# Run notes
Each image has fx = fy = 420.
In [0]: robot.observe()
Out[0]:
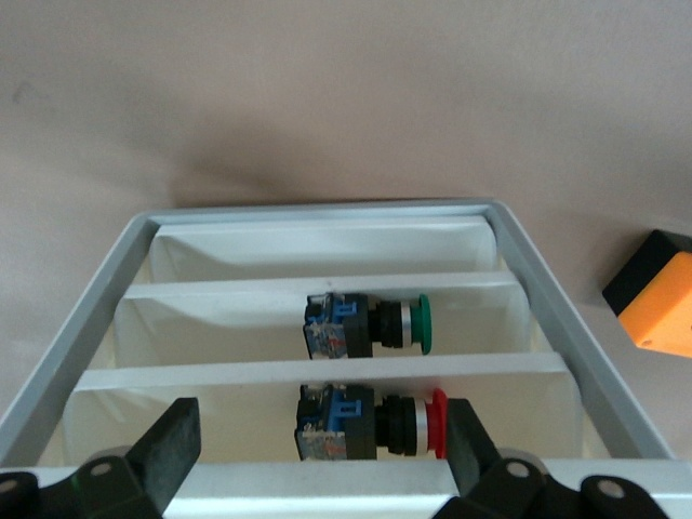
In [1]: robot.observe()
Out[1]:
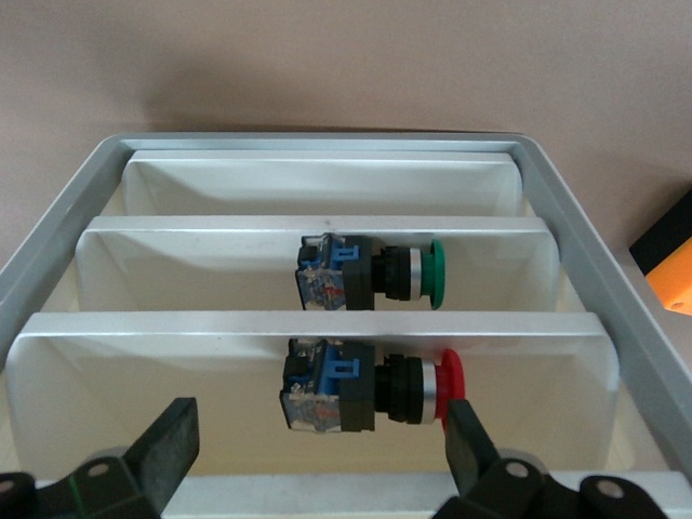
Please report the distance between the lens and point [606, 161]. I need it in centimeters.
29.3 cm
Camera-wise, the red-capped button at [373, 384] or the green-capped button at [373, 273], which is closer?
The red-capped button
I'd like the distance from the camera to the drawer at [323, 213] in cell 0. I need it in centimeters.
31.8 cm
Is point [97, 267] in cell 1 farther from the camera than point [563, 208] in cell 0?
No
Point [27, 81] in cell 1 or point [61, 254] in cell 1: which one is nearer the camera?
Point [61, 254] in cell 1
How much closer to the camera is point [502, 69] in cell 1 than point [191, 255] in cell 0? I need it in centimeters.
7.3 cm
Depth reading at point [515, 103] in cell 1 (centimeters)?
26.6 cm
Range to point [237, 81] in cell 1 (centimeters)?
26.2 cm
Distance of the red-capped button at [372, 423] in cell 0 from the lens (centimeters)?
20.8 cm
